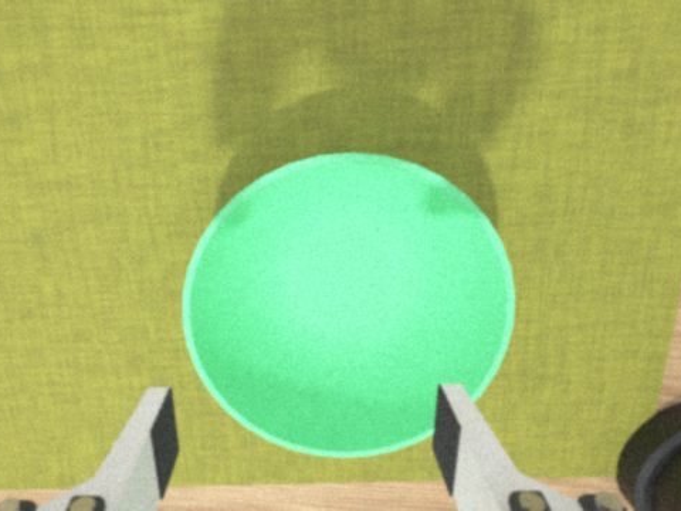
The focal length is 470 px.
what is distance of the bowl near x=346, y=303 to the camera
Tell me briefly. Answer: Its depth is about 10.1 inches.
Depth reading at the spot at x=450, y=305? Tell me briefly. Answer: 9.6 inches or so.
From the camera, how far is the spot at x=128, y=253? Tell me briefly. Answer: It's roughly 9.6 inches from the lens.
